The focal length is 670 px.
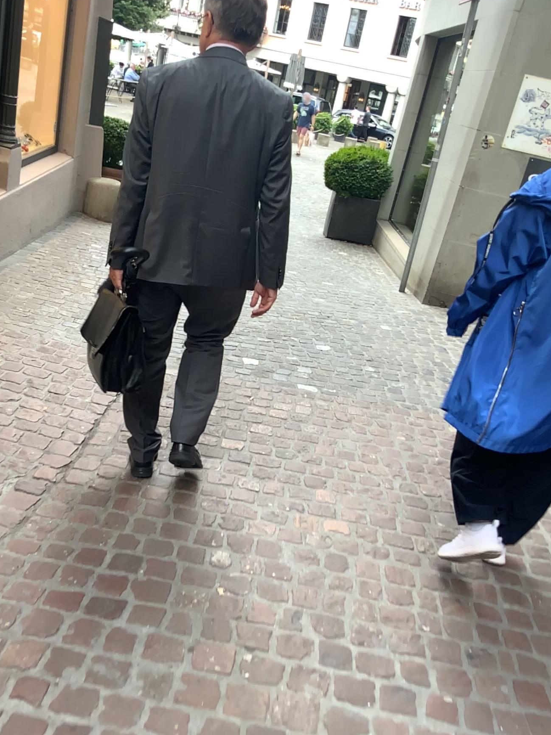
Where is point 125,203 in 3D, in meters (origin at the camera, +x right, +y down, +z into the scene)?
(-0.47, -0.51, 2.10)

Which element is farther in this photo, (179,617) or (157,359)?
(157,359)

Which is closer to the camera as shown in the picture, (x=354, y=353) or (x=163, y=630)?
(x=163, y=630)

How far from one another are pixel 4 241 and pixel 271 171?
10.4ft

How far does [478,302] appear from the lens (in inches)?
82.7

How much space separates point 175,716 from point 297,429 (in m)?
1.76

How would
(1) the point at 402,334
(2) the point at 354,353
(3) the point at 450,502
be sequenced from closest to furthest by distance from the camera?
(3) the point at 450,502 → (2) the point at 354,353 → (1) the point at 402,334

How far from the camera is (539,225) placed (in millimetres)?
1884

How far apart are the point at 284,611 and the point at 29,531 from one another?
2.70 ft

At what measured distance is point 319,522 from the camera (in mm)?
2437

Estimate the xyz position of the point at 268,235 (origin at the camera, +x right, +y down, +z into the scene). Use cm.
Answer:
(-2, -42, 216)

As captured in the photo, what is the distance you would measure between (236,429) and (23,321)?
1497mm

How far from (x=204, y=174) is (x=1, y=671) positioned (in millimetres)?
1437

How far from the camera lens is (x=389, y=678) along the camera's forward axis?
1.77m

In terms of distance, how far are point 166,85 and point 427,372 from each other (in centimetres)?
279

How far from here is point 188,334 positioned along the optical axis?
2.37 metres

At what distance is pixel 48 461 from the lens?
8.14 ft

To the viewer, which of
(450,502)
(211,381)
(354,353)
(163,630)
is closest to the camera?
(163,630)

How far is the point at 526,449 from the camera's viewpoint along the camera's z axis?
1857 mm

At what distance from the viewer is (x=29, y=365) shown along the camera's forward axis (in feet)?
10.5

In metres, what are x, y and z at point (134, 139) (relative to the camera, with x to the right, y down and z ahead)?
(-0.43, -0.69, 2.06)

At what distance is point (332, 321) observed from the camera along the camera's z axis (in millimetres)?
4899

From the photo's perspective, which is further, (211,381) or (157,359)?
(211,381)
